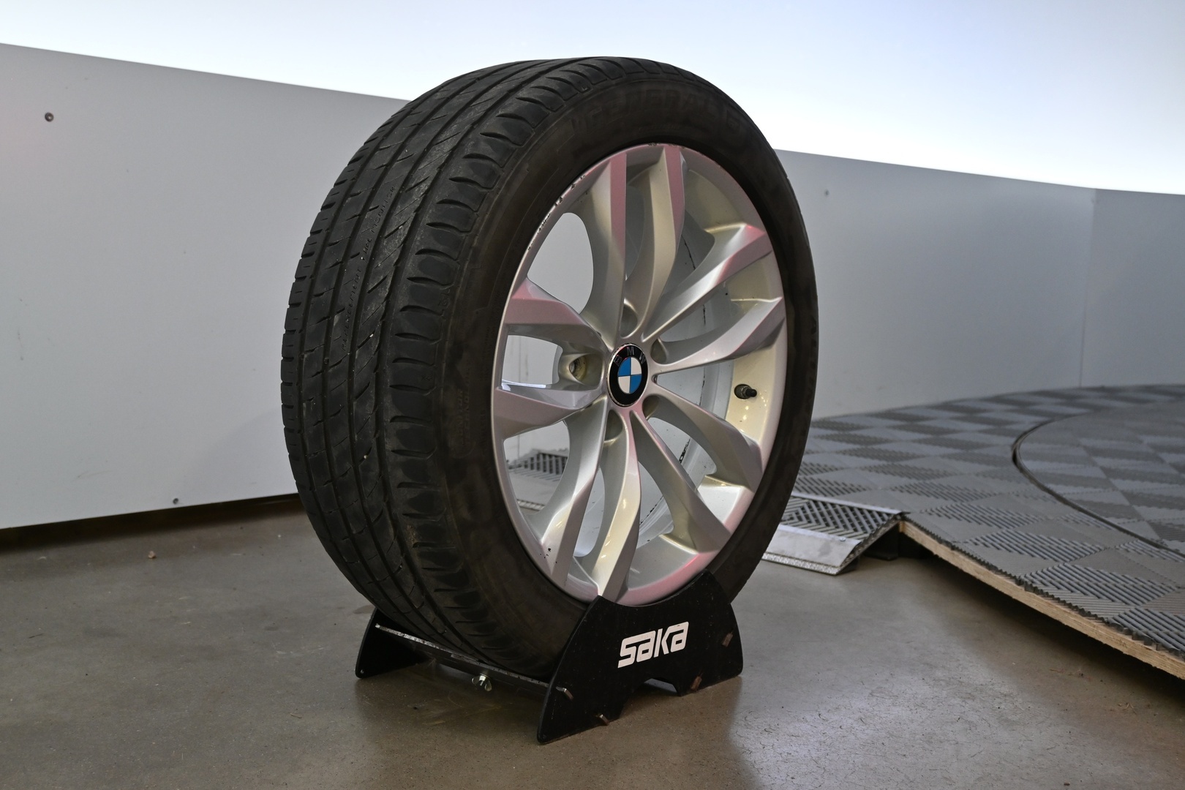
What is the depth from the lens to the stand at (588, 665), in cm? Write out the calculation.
Edge pixels: (358, 677), (740, 633)
Physical size across the line of sight ≈ 44.6 cm
Apparent size = √((740 − 358)² + (677 − 633)²) = 385 px
Focal length ≈ 1280 px
Distance = focal length × physical size / apparent size = 1280 × 44.6 / 385 = 148.3 cm
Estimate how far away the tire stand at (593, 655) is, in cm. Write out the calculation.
Edge pixels: (356, 674), (738, 628)
Physical size across the line of sight ≈ 44.6 cm
Apparent size = √((738 − 356)² + (674 − 628)²) = 385 px
Distance = focal length × physical size / apparent size = 1280 × 44.6 / 385 = 148.3 cm
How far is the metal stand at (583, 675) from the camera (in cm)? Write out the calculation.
Edge pixels: (356, 675), (739, 631)
Physical size across the line of sight ≈ 44.8 cm
Apparent size = √((739 − 356)² + (675 − 631)²) = 386 px
Distance = focal length × physical size / apparent size = 1280 × 44.8 / 386 = 148.6 cm
